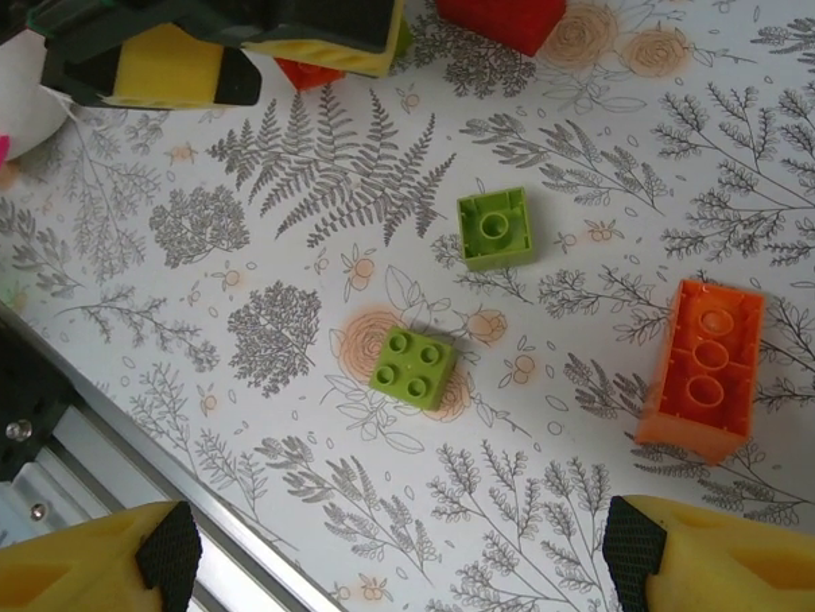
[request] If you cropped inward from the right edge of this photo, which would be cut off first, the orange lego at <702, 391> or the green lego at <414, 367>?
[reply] the orange lego
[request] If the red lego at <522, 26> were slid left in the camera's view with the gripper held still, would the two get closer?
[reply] yes
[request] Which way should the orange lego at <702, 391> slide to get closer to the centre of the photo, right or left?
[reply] left
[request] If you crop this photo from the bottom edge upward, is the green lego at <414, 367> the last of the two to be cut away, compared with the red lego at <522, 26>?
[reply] no
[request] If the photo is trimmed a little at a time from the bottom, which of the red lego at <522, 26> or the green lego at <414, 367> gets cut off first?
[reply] the green lego
